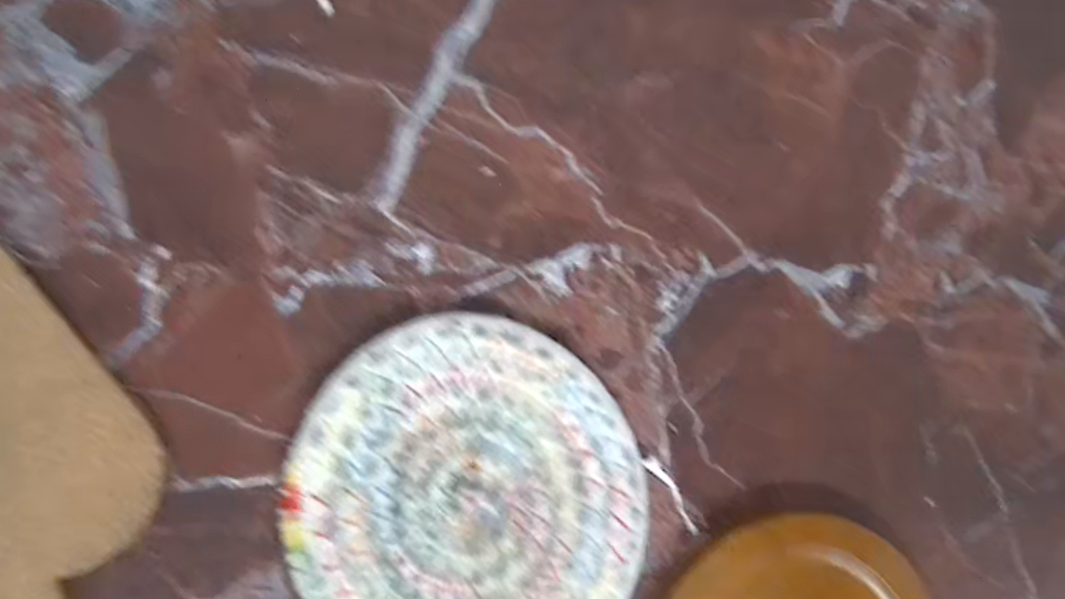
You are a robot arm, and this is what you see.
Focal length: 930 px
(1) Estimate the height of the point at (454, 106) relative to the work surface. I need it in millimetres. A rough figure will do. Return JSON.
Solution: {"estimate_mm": 0}
